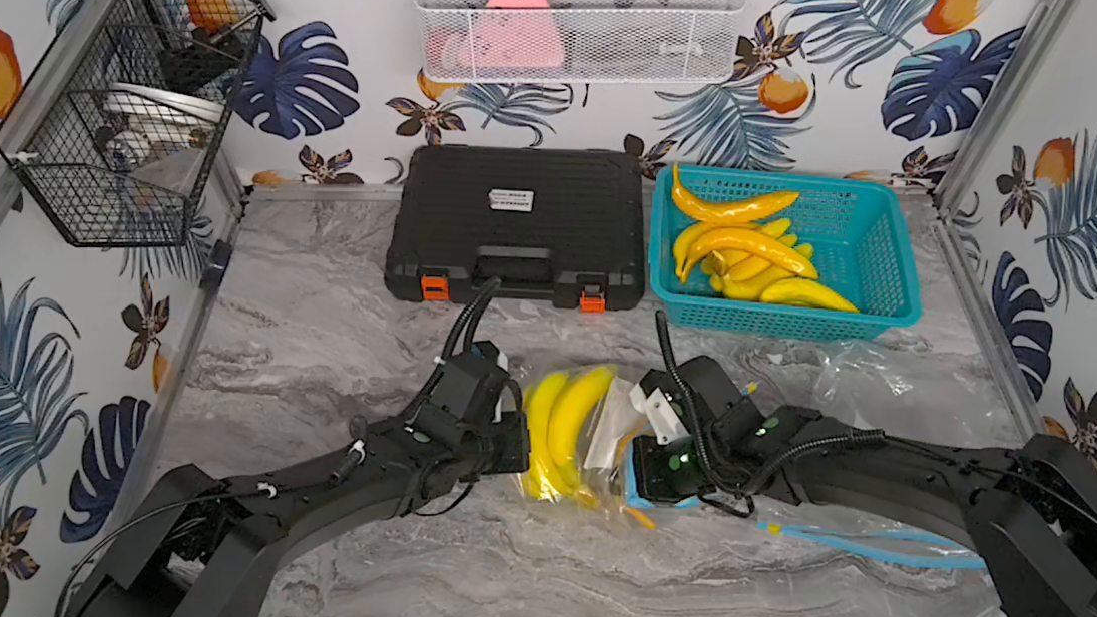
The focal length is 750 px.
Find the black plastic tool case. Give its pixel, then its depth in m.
(510, 226), 1.103 m
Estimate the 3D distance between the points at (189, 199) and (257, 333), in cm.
36.5
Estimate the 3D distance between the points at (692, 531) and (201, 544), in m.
0.575
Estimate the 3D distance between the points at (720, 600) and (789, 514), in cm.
12.5
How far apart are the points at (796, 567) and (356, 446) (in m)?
0.558
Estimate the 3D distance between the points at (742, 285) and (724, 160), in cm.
26.9
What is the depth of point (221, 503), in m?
0.489
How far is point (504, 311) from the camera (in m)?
1.091
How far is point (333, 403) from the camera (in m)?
0.996
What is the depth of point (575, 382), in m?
0.932
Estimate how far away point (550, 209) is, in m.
1.115
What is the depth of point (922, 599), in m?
0.839
